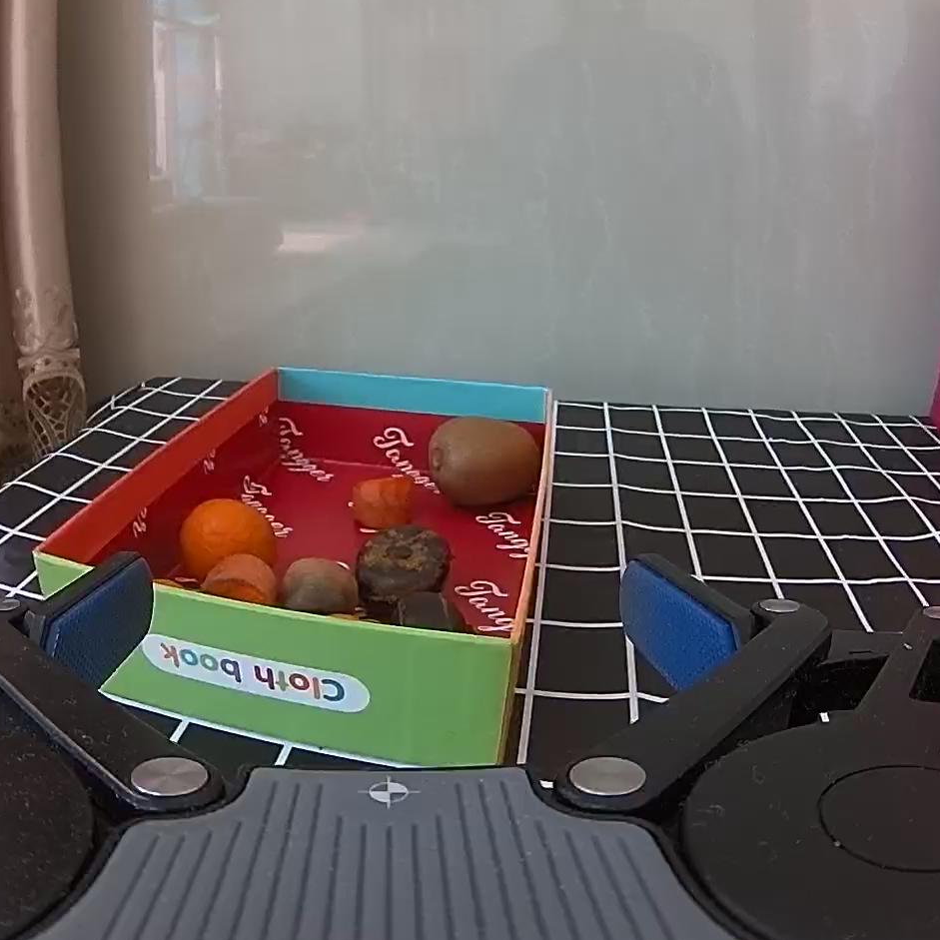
the dark wrinkled round fruit at (403, 558) depth value - 30 centimeters
the dull greenish-brown small fruit at (320, 586) depth value - 28 centimeters
the kiwi at (480, 460) depth value - 38 centimeters
width of the kiwi at (480, 460) - 6 centimeters
